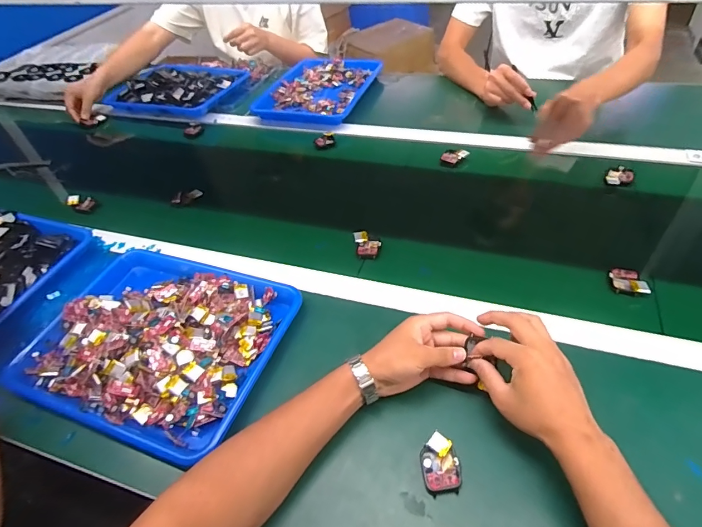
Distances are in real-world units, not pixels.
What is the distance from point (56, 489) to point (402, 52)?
8.019 feet

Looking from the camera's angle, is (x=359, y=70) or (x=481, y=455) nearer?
(x=481, y=455)

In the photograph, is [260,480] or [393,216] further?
[393,216]

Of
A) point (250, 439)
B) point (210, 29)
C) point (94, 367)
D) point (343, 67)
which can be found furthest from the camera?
point (210, 29)

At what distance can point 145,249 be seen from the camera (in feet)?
2.301

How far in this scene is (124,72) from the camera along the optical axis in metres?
1.108

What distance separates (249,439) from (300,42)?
1.134 metres

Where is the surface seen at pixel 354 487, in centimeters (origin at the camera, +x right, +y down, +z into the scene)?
(0.5, 23.0, 41.6)

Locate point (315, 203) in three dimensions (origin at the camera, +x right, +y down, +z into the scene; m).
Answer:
(-0.121, -0.216, 1.463)

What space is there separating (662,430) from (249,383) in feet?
1.502

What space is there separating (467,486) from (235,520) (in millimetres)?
222

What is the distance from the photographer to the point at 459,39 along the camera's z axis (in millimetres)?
985

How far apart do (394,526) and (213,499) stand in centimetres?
17.1

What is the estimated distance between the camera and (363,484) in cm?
41.8

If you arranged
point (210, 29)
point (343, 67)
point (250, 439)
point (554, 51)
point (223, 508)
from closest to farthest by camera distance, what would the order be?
point (223, 508) → point (250, 439) → point (554, 51) → point (343, 67) → point (210, 29)

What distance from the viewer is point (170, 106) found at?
98.7cm

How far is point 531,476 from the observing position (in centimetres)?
39.2

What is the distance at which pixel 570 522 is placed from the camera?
1.187 ft

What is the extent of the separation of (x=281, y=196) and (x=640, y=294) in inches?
45.93

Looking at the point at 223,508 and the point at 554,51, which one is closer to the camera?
the point at 223,508

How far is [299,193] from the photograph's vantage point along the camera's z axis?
1432 millimetres

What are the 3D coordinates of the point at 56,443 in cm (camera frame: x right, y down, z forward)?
(-35.5, 21.8, 51.6)

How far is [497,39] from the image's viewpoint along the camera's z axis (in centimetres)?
95.8
